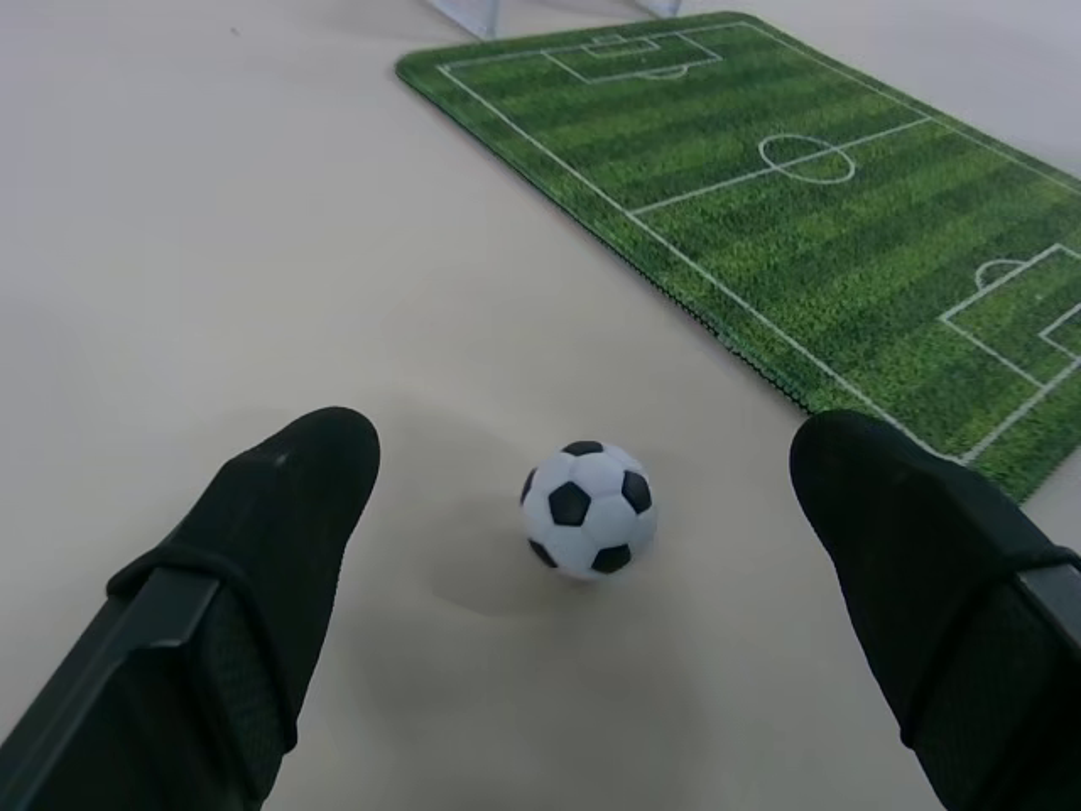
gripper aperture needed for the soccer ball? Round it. 2 cm
